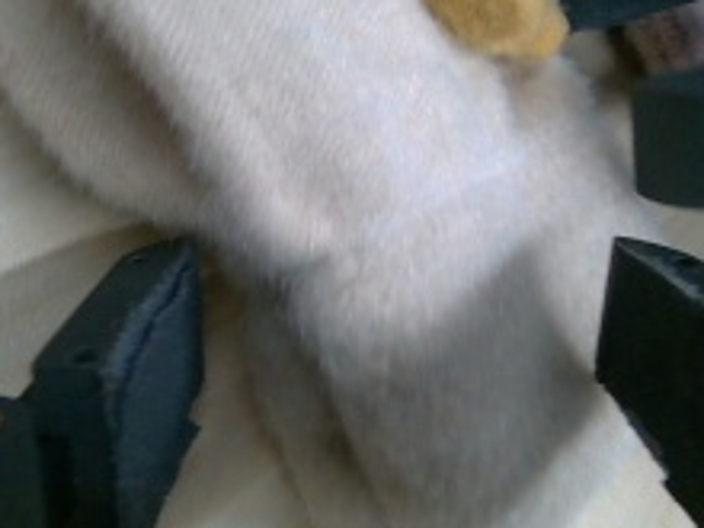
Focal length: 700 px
[request] ok so the mitten located at x=337, y=216 and the point at x=427, y=187, which one is further away from the camera in this shot
[reply] the point at x=427, y=187
[request] Give the depth of the point at x=420, y=337 relative to the camera.
[reply] 10.1 centimeters
[request] Which is farther out, the point at x=248, y=449 or the point at x=145, y=97?
[reply] the point at x=248, y=449
[request] If I'm looking through this camera, how far away is the point at x=379, y=1?
[reply] 11.7 centimeters
[request] camera to the point at x=593, y=190 longer than camera to the point at x=280, y=491? (Y/N)
[reply] Y
[request] What's the 3D distance the point at x=420, y=337 to the mitten located at x=337, y=216?
[reply] 2.3 centimeters
